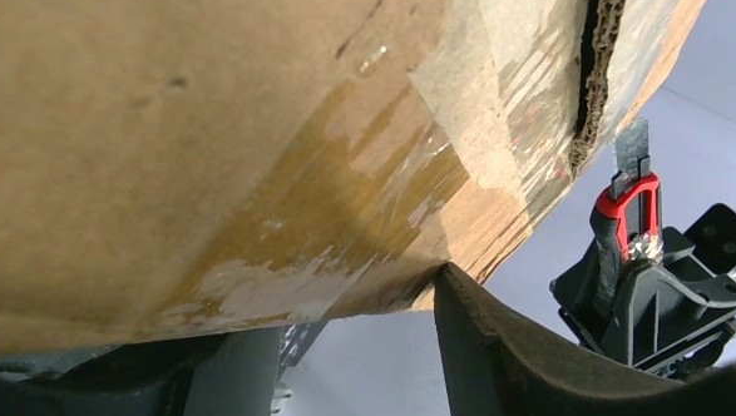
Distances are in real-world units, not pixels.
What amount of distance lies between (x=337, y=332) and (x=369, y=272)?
30.08 inches

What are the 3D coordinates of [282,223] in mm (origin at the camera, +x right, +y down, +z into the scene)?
(-11, 2, 72)

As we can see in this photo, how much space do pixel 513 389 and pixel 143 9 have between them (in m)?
0.061

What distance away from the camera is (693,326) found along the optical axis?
332 millimetres

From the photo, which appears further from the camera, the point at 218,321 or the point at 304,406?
the point at 304,406

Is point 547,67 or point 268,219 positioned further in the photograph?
point 547,67

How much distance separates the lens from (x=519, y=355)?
0.080 meters

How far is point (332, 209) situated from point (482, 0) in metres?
0.035

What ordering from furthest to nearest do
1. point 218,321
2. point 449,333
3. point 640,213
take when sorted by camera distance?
point 640,213
point 449,333
point 218,321

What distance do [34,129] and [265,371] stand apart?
0.092 m

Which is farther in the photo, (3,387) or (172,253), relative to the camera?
(172,253)

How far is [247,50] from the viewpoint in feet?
0.161

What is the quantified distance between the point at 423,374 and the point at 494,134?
0.753 m

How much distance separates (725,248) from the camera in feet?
1.248

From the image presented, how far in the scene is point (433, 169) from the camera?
9.4cm

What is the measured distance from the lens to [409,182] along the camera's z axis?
91 millimetres

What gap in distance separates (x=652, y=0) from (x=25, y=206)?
10.9 cm

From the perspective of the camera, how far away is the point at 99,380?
0.222ft

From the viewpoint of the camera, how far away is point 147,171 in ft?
0.166

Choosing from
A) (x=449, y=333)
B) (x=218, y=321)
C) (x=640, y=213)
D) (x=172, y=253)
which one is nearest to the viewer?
(x=172, y=253)

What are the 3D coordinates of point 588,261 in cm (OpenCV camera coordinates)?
(13.0, 3.1, 31.7)

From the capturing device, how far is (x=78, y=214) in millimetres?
49

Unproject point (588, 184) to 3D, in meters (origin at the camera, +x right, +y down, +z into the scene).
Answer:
(0.346, -0.036, 0.848)
